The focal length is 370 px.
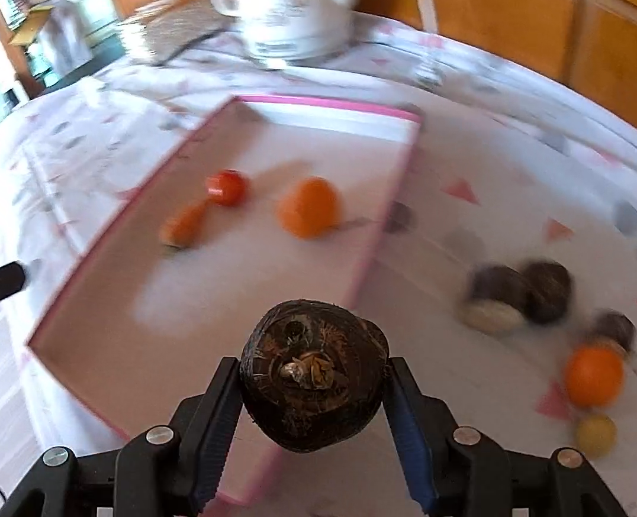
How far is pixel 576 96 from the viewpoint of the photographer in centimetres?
30.1

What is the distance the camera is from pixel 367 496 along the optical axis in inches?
5.94

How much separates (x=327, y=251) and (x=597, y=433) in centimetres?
20.2

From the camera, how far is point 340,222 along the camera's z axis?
25.0 cm

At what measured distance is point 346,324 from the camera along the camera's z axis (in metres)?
0.109

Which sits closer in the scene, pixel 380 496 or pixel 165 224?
pixel 380 496

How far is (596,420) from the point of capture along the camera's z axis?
0.464ft

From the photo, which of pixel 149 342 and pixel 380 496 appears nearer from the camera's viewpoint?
pixel 380 496

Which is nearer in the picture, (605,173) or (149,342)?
(149,342)

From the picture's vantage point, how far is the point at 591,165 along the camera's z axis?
24.4 centimetres

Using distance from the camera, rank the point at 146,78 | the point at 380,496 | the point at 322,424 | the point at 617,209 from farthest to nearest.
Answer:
the point at 146,78
the point at 617,209
the point at 380,496
the point at 322,424

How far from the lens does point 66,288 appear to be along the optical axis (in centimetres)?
21.1

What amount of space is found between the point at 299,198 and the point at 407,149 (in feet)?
0.297

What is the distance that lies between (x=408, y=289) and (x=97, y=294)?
0.725ft

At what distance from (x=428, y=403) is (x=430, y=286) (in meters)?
0.141

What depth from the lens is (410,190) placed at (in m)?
0.266

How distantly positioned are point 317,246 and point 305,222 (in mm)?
24

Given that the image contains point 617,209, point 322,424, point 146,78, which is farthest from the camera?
point 146,78

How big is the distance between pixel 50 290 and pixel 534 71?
0.542m

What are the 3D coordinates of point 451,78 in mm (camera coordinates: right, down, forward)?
(157, -212, 373)

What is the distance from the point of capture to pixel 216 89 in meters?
0.404

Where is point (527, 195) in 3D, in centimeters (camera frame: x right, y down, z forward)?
(16.9, -5.2, 25.8)

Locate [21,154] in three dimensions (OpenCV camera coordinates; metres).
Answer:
(-0.487, -0.176, 0.433)
